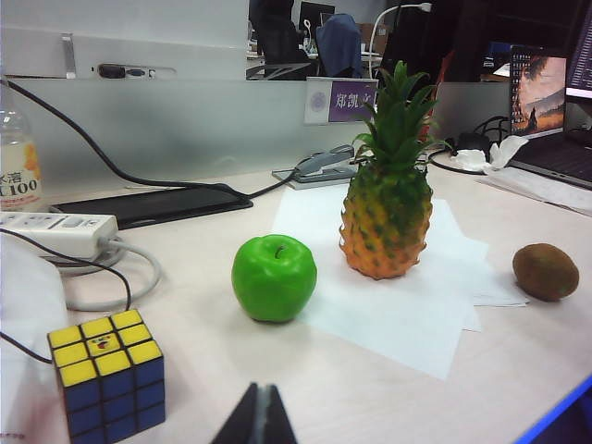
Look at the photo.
Which word, left or right, makes 'the power strip is not to the ___ of the gripper' true from the camera's view?
=> right
If a detector's box for the apple landed squarely on the power strip, is the box displaced to the left or right of where it belongs?
=> left
If the wrist rolled 180 degrees so the camera is upside down, would the apple show up to the right or left of the pineapple?
=> right
To close the sideways distance to the pineapple, should the arm shift right or left as seen by the wrist camera?
=> right
